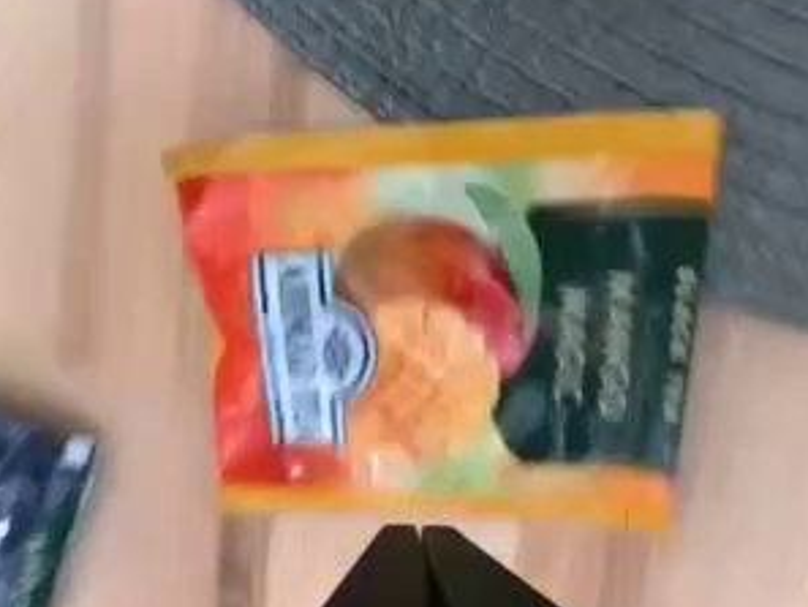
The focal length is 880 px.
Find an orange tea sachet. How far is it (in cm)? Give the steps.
Position in the image: (452, 265)
Edges: (213, 319), (695, 319)
Size in pixels = 695 − 213 = 482 px
True size ≈ 7.2 cm
Depth = focal length × true size / size in pixels = 880 × 7.2 / 482 = 13.1 cm
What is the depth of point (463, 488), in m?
0.14
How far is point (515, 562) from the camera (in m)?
0.15
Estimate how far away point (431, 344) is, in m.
0.13
